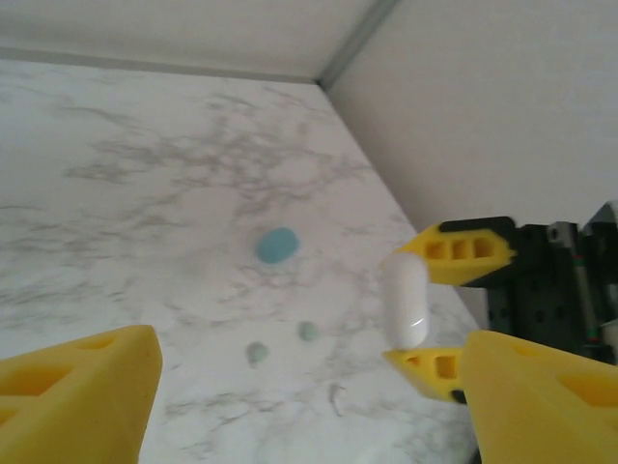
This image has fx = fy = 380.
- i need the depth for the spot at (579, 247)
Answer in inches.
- Somewhere near 7.5 inches.
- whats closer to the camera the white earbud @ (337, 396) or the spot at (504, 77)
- That's the white earbud @ (337, 396).
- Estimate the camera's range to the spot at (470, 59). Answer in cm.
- 68.0 centimeters, roughly.
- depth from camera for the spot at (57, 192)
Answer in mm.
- Maybe 390 millimeters.
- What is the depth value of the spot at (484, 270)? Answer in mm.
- The spot at (484, 270) sits about 196 millimeters away.
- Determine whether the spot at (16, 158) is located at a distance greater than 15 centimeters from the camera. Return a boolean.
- true
